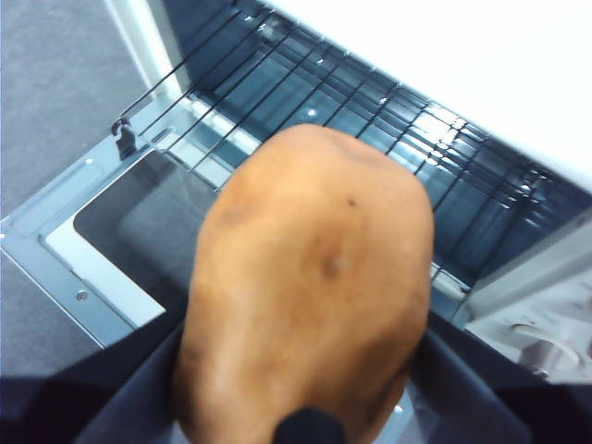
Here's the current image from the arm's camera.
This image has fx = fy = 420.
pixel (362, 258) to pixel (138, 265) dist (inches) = 10.6
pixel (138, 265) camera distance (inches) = 12.4
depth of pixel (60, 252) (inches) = 10.8
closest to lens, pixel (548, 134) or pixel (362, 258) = pixel (362, 258)
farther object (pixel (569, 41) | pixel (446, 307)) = pixel (446, 307)
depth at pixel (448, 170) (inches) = 12.4
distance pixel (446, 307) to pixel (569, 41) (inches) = 6.7
